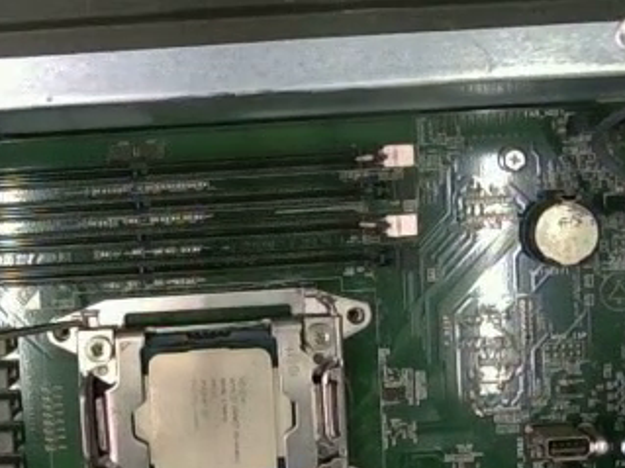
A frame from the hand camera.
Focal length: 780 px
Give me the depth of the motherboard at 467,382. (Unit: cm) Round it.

I'd say 26 cm.

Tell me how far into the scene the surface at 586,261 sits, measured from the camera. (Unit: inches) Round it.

Looks like 10 in.

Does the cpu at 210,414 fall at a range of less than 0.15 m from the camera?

no

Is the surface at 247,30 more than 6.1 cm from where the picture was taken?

yes

